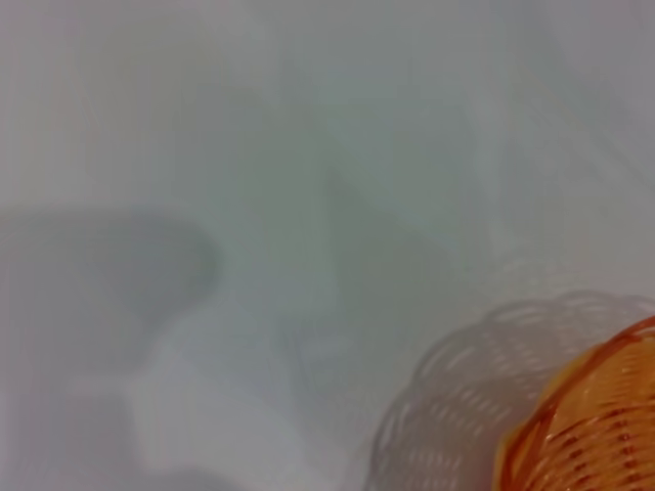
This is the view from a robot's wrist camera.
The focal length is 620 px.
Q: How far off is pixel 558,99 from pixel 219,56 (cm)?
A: It comes to 14.1 centimeters.
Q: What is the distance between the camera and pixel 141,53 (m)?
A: Approximately 0.213 meters.
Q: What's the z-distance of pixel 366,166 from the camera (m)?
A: Somewhere near 0.231 meters.
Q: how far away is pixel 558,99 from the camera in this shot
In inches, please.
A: Looks like 10.4 inches.
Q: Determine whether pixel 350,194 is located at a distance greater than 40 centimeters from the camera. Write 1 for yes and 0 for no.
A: 0
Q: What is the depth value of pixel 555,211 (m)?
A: I'd say 0.252 meters.
